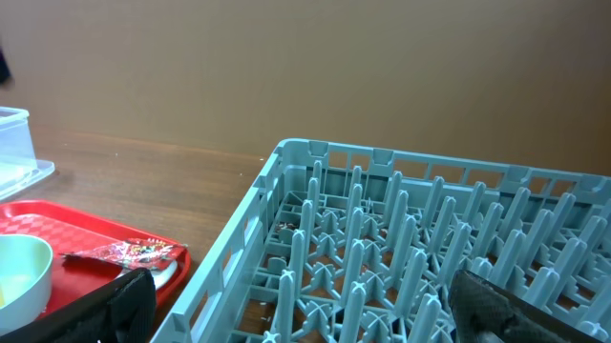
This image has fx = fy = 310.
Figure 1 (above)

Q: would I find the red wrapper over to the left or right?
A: left
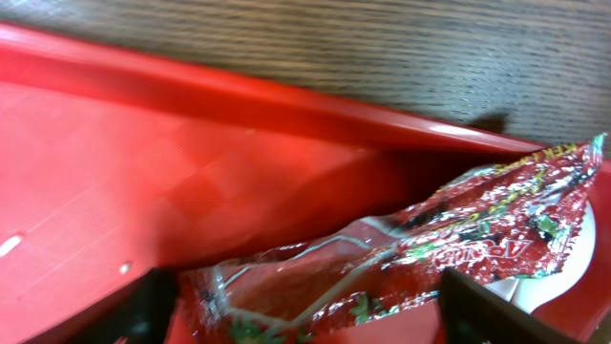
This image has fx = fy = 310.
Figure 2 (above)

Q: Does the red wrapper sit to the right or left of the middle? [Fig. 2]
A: right
